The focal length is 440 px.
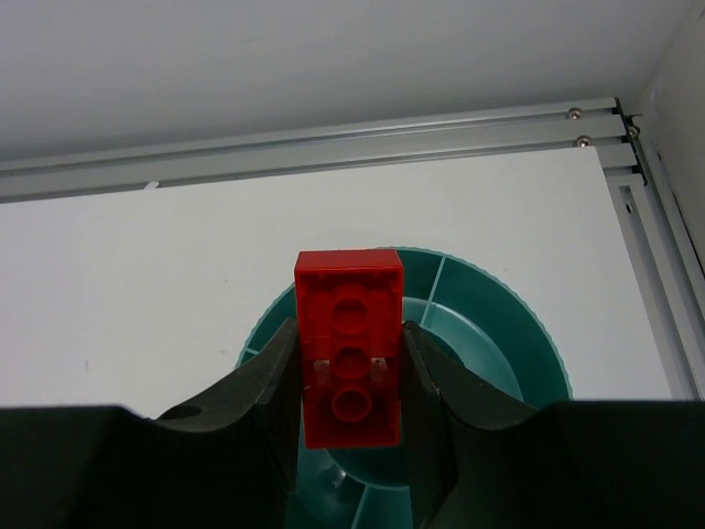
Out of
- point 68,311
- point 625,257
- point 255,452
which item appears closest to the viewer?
point 255,452

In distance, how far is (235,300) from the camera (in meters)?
0.31

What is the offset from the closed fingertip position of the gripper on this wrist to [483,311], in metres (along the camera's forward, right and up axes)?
(0.065, 0.063, 0.001)

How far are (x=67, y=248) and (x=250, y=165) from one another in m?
0.16

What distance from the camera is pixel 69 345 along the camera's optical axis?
1.021ft

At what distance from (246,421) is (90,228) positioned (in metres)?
0.35

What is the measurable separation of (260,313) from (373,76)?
0.692 feet

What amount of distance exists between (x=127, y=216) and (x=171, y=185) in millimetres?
46

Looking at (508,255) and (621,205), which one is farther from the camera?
(621,205)

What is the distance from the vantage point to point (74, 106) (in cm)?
36.2

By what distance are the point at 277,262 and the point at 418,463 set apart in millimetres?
234

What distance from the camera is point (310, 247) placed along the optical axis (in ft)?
1.06

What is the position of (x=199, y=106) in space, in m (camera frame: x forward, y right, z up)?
(0.371, -0.138, 0.141)

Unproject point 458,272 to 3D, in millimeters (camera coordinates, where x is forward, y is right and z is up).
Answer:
(208, 47, -1)

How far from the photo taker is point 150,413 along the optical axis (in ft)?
0.94

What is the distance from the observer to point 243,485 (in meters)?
0.07

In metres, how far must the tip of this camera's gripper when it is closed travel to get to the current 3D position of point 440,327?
0.08

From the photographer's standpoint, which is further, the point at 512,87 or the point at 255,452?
the point at 512,87

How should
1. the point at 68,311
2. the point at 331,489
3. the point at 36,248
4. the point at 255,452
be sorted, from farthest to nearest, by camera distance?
1. the point at 36,248
2. the point at 68,311
3. the point at 331,489
4. the point at 255,452

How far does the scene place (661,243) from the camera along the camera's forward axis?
31.4 centimetres

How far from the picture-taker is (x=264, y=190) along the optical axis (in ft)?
1.13

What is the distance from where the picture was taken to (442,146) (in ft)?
1.18

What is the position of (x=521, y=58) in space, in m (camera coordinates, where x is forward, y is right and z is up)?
(0.345, 0.129, 0.169)

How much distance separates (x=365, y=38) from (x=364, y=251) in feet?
0.80

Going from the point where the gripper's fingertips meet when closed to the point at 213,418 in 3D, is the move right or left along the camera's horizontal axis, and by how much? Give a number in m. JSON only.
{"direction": "left", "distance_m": 0.022}

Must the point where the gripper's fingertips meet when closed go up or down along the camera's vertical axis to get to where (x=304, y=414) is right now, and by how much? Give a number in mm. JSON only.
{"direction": "down", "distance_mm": 24}

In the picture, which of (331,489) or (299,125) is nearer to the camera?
(331,489)
